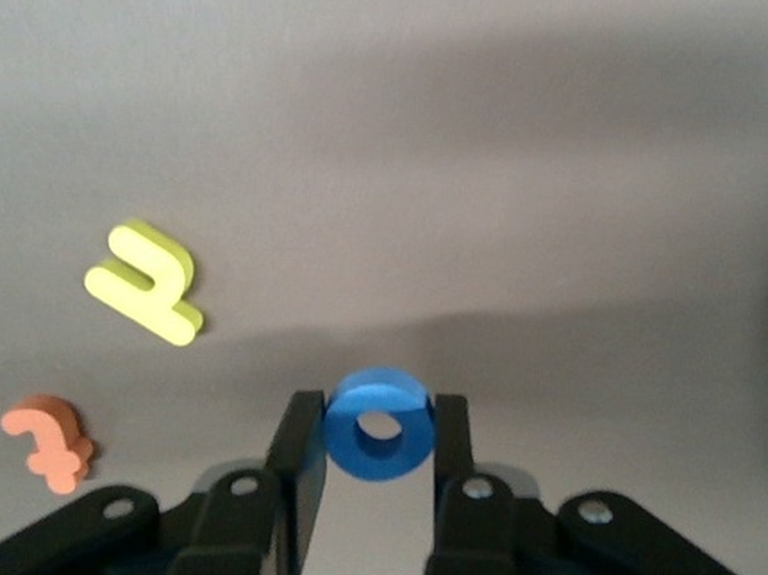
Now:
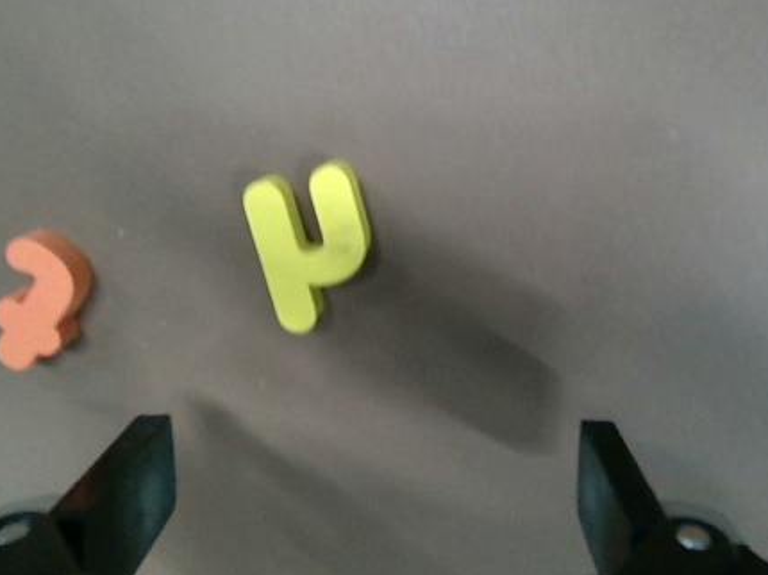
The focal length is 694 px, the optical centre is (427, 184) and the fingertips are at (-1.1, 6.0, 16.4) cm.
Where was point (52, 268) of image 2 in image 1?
[36, 418]
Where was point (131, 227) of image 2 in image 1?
[59, 359]
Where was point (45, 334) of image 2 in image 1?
[67, 459]
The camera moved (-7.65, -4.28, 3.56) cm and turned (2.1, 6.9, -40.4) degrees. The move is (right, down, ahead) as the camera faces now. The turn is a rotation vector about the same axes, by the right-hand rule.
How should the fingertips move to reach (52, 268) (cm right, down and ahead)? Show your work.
In image 1: (36, 418)
Lens distortion: small
With the camera's turn undone = (36, 418) rotated by (-2.1, -6.9, 40.4) degrees = (-155, 96)
Disparity in x = -155 - 52 = -207 px
Pixels from centre = -155 - 427 = -582 px
Depth = (focal length × move right - pixels from centre × move ahead) / disparity = (694 × (-7.65) - (-582) × 3.56) / (-207) = (-5309.1 - (-2071.92)) / (-207) = -3237.18 / (-207) = 15.6 cm
Right of the camera = (x - centre x) × depth / focal length = (52 - 427) × 15.6 / 694 = -8.4 cm
Down from the camera = (y - centre y) × depth / focal length = (268 - 184) × 15.6 / 694 = 1.9 cm
Offset = (right, down, depth) - fingertips = (-8.4, 1.9, 15.6) - (-1.1, 6.0, 16.4) = (-7.3, -4.1, -0.8) cm
Between the fingers? no
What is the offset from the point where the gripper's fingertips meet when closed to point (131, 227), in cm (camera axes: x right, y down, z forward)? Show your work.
In image 1: (59, 359)
Lens distortion: small
With the camera's turn undone = (59, 359) rotated by (-2.1, -6.9, 40.4) degrees = (-89, 64)
Disparity in x = -89 - 131 = -220 px
Pixels from centre = -89 - 427 = -516 px
Depth = (focal length × move right - pixels from centre × move ahead) / disparity = (694 × (-7.65) - (-516) × 3.56) / (-220) = (-5309.1 - (-1836.96)) / (-220) = -3472.14 / (-220) = 15.8 cm
Right of the camera = (x - centre x) × depth / focal length = (131 - 427) × 15.8 / 694 = -6.7 cm
Down from the camera = (y - centre y) × depth / focal length = (227 - 184) × 15.8 / 694 = 1.0 cm
Offset = (right, down, depth) - fingertips = (-6.7, 1.0, 15.8) - (-1.1, 6.0, 16.4) = (-5.6, -5.0, -0.6) cm
Between the fingers? no
